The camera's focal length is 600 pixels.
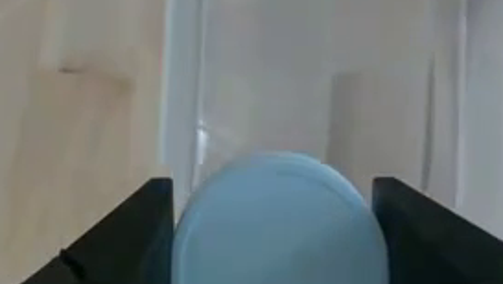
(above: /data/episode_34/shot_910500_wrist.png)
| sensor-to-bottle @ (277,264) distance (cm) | 9.3 |
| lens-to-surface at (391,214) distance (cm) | 9.5 |
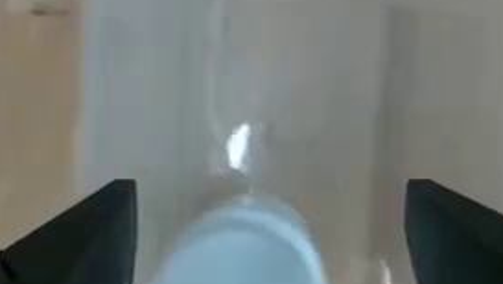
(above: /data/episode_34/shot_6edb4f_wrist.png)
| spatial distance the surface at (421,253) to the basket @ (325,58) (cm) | 10.7 |
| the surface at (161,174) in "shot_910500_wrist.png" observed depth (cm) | 26.1 |
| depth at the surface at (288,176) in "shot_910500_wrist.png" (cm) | 9.5 |
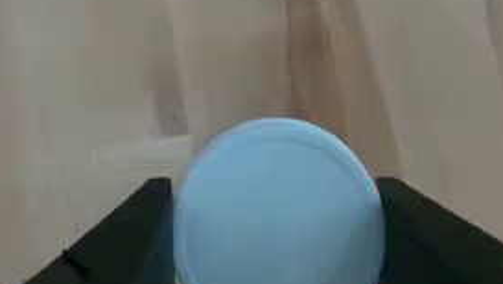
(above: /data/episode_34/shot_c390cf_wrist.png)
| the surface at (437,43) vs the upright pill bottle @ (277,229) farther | surface at (437,43) |
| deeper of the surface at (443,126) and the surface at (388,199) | surface at (443,126) |
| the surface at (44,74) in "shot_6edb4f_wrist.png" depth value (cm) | 20.2 |
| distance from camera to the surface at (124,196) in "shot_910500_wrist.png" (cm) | 26.0 |
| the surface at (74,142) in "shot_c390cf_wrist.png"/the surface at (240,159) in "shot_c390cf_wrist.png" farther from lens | surface at (74,142) in "shot_c390cf_wrist.png" |
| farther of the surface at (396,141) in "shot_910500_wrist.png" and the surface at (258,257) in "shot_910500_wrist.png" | surface at (396,141) in "shot_910500_wrist.png" |
